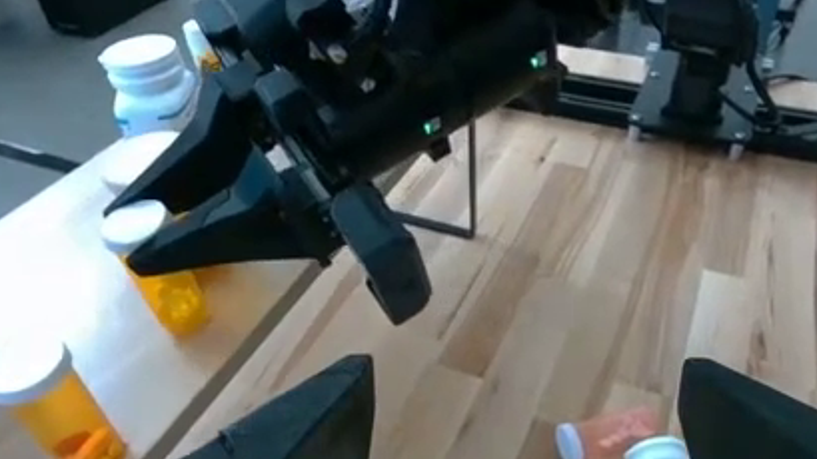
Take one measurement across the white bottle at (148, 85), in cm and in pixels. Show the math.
Physical size ≈ 4.2 cm
Edge pixels: (117, 95), (191, 73)
Apparent size = √((191 − 117)² + (95 − 73)²) = 77 px
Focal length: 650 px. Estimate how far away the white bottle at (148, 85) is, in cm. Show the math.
Depth = focal length × physical size / apparent size = 650 × 4.2 / 77 = 35.5 cm
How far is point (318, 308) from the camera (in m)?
0.525
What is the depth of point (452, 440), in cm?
43.0
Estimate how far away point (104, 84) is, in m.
2.751
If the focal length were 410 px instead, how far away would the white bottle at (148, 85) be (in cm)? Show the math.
Depth = focal length × physical size / apparent size = 410 × 4.2 / 77 = 22.4 cm
